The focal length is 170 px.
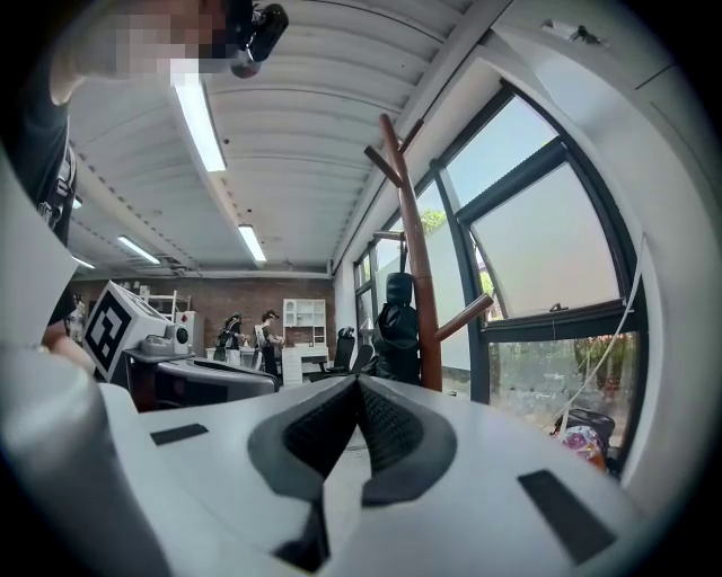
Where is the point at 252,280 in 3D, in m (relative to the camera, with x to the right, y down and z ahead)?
(-2.599, -0.239, 3.677)

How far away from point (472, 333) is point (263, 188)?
258.3 centimetres

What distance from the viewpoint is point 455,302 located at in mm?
1223

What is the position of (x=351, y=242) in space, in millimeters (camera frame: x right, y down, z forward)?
(-160, -819, 2887)

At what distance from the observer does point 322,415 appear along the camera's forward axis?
7.0 cm

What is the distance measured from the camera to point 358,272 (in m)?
3.468

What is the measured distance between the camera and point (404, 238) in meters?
0.287

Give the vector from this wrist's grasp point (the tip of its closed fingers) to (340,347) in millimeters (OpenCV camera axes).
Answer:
(-303, 821, 2380)

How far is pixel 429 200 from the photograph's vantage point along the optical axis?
4.935 ft

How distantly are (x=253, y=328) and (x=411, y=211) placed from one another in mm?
4214

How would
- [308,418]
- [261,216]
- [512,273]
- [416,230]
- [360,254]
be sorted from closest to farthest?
[308,418]
[416,230]
[512,273]
[261,216]
[360,254]

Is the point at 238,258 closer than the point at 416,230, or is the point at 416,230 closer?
the point at 416,230

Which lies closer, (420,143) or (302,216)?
(420,143)

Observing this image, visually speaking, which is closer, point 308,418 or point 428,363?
point 308,418

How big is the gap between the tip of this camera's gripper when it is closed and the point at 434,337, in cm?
16.2

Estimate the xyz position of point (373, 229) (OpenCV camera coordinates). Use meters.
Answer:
(0.197, -0.900, 2.433)

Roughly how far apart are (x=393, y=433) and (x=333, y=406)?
0.034 m

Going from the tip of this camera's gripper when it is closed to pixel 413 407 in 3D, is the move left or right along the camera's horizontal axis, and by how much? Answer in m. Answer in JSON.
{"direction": "right", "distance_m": 0.031}

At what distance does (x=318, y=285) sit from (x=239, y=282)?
1941 mm

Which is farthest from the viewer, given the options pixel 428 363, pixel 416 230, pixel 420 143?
pixel 420 143

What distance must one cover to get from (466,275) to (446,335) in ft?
3.311

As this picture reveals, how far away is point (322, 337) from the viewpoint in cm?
384.9

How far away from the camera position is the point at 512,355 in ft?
2.793

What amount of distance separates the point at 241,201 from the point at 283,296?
93.72 inches

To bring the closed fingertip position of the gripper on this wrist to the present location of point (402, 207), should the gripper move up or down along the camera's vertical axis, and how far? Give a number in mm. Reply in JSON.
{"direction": "up", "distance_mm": 203}

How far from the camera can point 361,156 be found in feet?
4.985

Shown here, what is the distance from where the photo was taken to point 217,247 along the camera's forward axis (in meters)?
2.779
